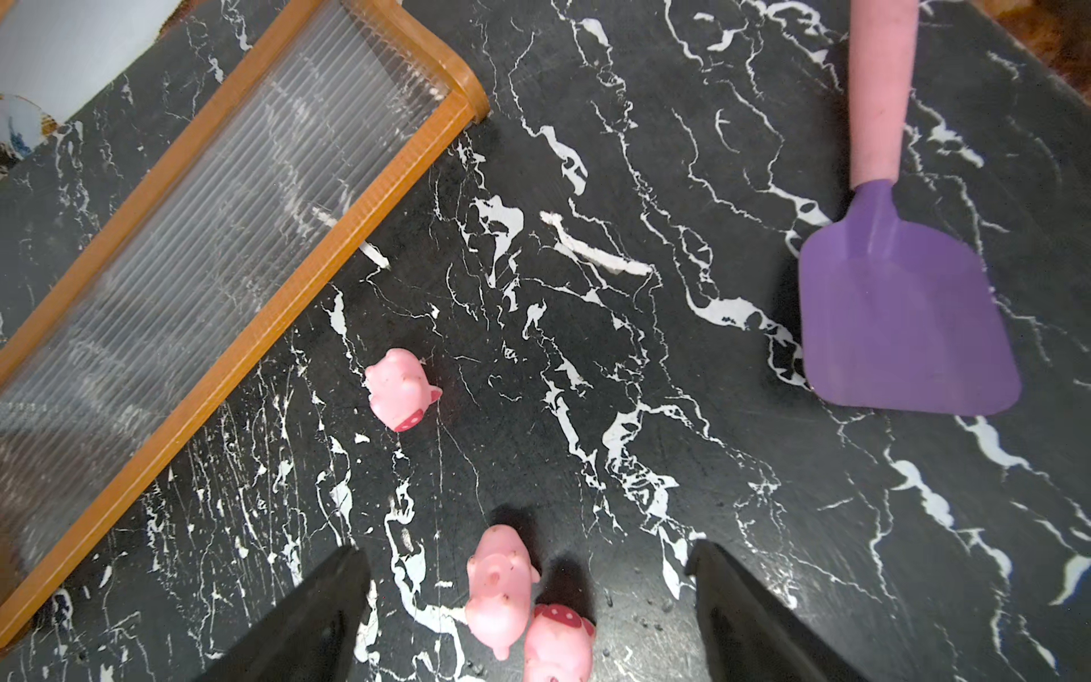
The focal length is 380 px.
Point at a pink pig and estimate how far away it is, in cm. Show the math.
Location: (395, 379)
Edges: (377, 363), (421, 418)
Size in pixels = √((421 − 377)² + (418 − 363)²) = 70 px
Real size ≈ 3.9 cm
Depth = focal length × real size / size in pixels = 380 × 3.9 / 70 = 21.2 cm
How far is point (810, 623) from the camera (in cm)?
17.2
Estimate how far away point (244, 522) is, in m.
0.252
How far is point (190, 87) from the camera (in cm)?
33.6
